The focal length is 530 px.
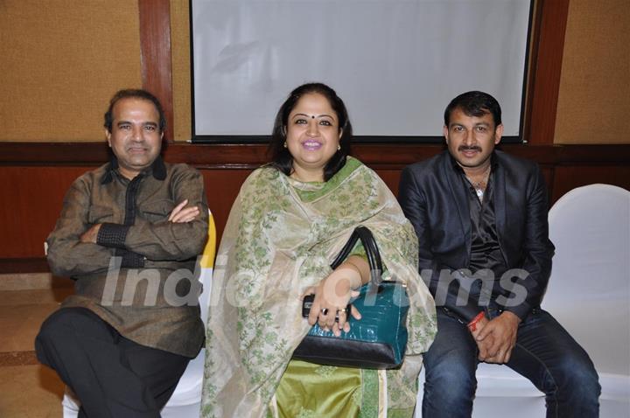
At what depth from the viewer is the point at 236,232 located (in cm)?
185

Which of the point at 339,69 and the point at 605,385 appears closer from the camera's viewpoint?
the point at 605,385

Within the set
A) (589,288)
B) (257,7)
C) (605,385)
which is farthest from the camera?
(257,7)

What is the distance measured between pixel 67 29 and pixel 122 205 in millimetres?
1846

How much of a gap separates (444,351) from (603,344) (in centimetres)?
67

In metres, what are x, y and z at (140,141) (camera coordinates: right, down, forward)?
(-0.60, -0.23, 1.84)

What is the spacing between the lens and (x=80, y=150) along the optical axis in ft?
10.7

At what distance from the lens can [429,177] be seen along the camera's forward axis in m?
2.02

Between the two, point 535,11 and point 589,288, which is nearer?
point 589,288

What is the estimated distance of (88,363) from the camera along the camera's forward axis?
5.09 ft

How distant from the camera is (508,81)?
3561 mm

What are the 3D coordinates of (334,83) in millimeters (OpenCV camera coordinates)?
(127, -811, 3441)

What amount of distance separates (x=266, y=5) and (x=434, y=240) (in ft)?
6.50

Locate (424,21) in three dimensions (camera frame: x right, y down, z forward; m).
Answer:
(0.70, -1.20, 3.40)

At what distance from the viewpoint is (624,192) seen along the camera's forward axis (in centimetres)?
214

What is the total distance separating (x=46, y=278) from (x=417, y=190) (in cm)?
267

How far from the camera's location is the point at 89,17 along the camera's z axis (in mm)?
3150

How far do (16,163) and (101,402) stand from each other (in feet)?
7.50

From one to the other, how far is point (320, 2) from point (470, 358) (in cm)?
241

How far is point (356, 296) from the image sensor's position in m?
1.58

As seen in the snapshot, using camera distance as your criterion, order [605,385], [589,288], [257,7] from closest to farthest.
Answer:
1. [605,385]
2. [589,288]
3. [257,7]

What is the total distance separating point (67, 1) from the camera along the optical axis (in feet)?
10.3

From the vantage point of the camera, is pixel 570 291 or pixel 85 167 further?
pixel 85 167
